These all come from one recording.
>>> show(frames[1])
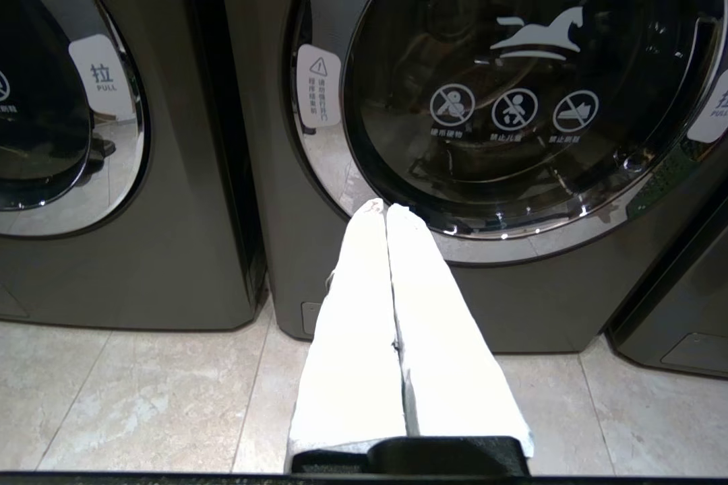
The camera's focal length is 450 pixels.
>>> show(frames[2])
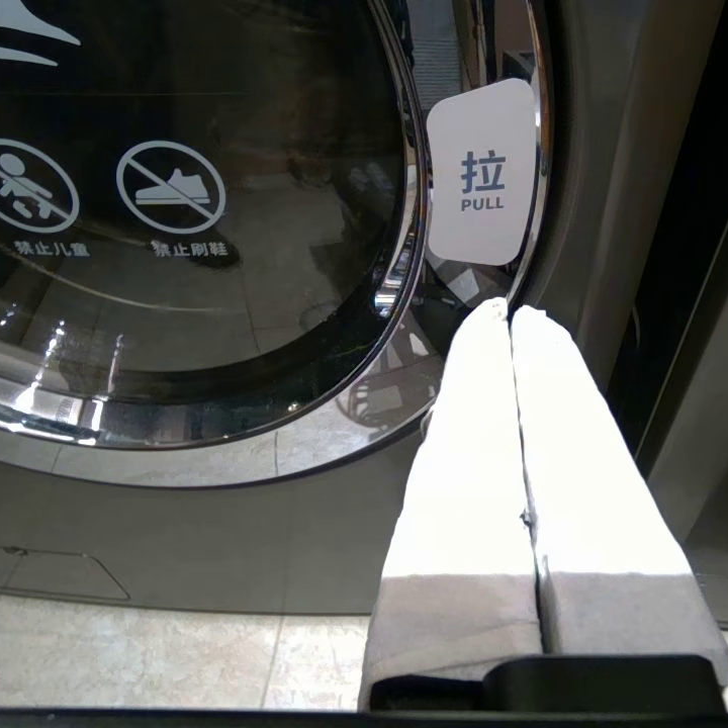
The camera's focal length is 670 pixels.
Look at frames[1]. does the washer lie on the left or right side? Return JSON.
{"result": "right"}
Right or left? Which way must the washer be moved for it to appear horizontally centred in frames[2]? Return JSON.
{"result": "right"}
